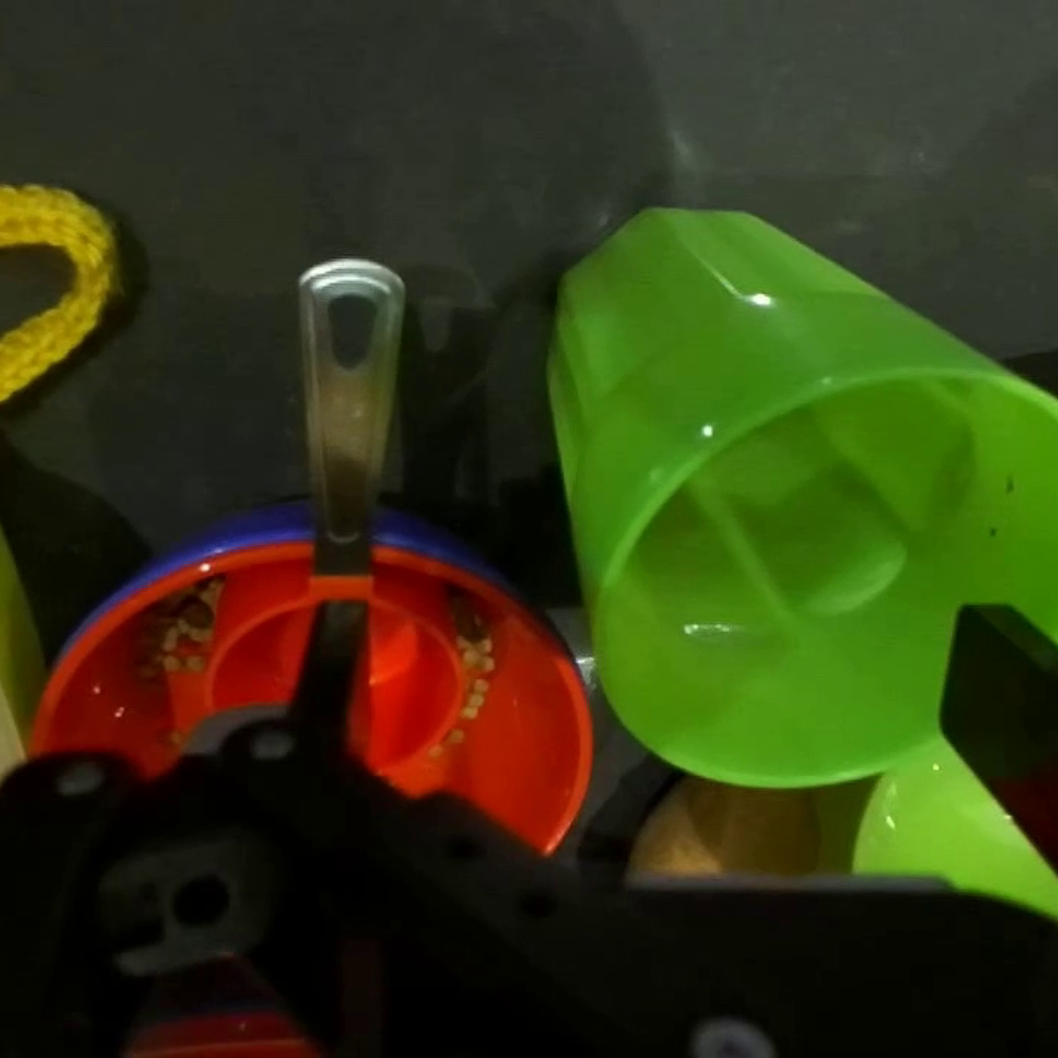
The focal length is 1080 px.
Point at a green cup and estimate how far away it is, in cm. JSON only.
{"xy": [832, 482], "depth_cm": 24.2}
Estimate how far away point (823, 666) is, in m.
0.214
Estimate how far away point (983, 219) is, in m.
0.262
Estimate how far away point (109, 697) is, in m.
0.285
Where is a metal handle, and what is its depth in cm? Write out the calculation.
Pixel: (348, 387)
Edge pixels: (307, 417), (390, 417)
Apparent size = 390 - 307 = 83 px
Real size ~ 1.6 cm
Depth = focal length * real size / apparent size = 1080 * 1.6 / 83 = 20.8 cm
